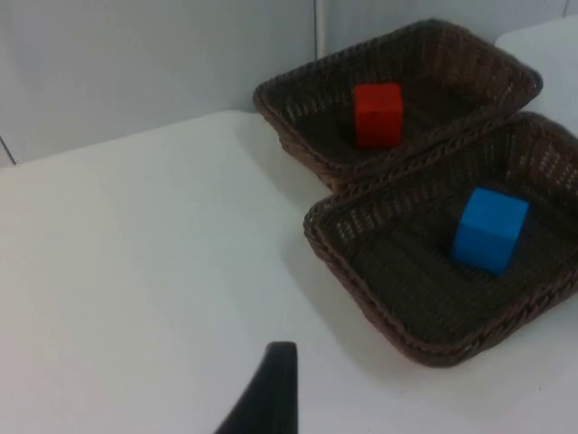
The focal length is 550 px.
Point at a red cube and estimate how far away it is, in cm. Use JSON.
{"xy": [377, 101], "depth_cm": 60.6}
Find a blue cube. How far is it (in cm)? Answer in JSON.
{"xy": [494, 216], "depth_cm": 49.7}
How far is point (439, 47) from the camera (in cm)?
71.0
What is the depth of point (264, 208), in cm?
61.0
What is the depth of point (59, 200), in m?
0.63
